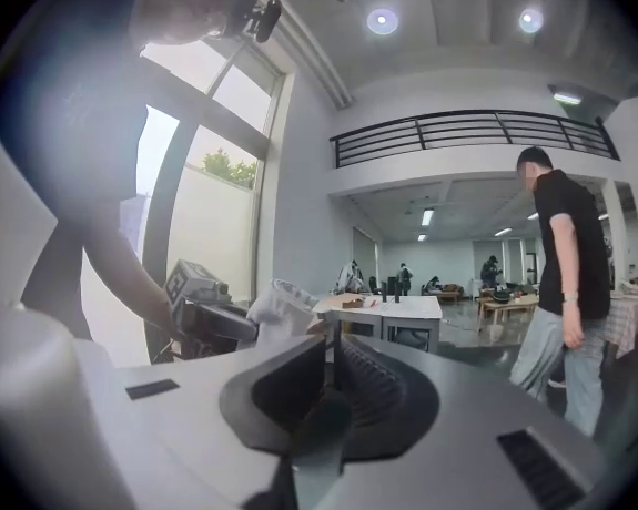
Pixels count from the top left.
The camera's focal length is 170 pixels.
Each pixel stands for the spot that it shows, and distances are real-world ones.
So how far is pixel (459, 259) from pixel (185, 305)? Approx. 7.84 m.
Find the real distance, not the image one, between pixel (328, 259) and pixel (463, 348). Approx. 2.64 m.
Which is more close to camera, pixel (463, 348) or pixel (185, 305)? Pixel (185, 305).
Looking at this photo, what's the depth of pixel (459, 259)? Approx. 5.43 m.
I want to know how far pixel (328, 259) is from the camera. Approx. 2.85 m.
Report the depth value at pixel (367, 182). Approx. 2.51 m.
